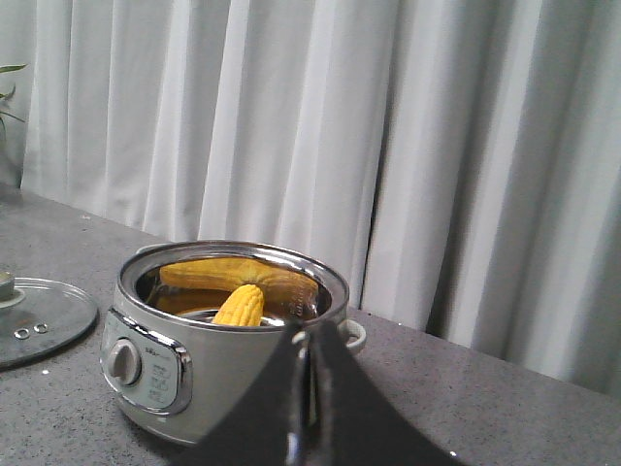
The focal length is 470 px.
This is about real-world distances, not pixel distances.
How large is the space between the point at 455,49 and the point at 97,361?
0.61 m

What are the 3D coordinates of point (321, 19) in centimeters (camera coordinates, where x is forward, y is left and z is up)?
(75.1, -1.1, 31.8)

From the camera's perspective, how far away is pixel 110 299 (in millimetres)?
690

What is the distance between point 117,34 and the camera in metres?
0.99

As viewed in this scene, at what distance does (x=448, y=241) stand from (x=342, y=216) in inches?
6.83

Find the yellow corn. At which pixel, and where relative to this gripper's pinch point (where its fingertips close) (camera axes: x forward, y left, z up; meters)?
(240, 305), offset (0.384, 0.079, -0.055)

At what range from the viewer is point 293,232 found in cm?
84.1

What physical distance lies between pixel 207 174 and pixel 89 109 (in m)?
0.39

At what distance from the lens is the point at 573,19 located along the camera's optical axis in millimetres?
622

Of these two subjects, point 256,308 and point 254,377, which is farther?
point 256,308

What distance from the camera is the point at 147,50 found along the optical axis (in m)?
0.99

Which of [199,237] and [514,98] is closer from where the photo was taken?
[514,98]

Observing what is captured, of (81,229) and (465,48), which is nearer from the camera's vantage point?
(465,48)

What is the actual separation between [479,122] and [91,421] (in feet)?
2.01

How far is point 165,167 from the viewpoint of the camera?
0.99 m

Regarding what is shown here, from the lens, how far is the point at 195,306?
21.78 inches

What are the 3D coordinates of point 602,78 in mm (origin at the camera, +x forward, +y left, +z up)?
(616, -370, 186)

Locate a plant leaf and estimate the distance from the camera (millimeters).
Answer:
[11,68], 1164 millimeters

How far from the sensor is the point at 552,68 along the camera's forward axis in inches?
24.89

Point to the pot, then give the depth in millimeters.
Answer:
(223, 363), 385 millimeters
